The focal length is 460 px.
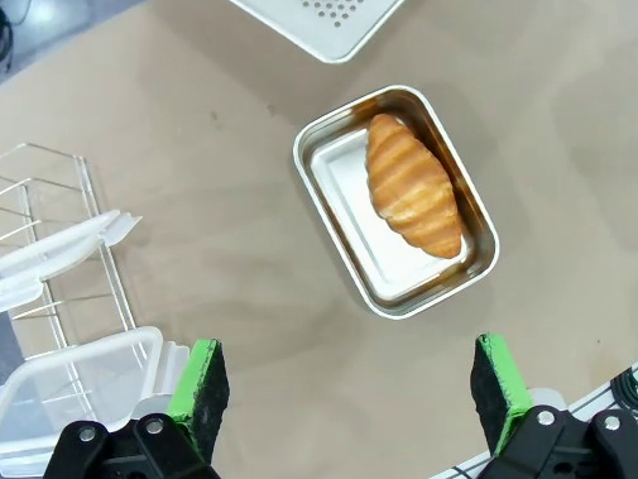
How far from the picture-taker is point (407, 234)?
404 millimetres

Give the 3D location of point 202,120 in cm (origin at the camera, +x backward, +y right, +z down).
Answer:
(-44.0, -11.8, -11.8)

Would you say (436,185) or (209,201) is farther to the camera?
(209,201)

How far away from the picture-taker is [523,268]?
424 millimetres

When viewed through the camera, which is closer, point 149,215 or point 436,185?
point 436,185

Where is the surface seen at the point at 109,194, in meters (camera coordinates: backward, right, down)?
(-0.443, -0.219, -0.045)

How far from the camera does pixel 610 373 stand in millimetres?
417

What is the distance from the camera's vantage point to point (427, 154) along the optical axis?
38.9 cm

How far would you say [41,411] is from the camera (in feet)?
1.174

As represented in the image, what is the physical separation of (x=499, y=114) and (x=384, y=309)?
22.8cm

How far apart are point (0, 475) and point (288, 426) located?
1707 mm

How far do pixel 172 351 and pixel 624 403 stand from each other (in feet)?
1.998

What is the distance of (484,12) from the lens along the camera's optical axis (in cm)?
43.2

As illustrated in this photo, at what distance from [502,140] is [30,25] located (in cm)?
177.8

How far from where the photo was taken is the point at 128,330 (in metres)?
0.400

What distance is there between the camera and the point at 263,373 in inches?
16.99

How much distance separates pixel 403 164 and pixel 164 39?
290 mm

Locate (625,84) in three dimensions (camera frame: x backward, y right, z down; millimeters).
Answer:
(-424, 355, -176)

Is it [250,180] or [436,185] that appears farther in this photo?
[250,180]

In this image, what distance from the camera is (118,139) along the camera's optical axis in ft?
1.457

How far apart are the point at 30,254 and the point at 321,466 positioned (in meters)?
0.368
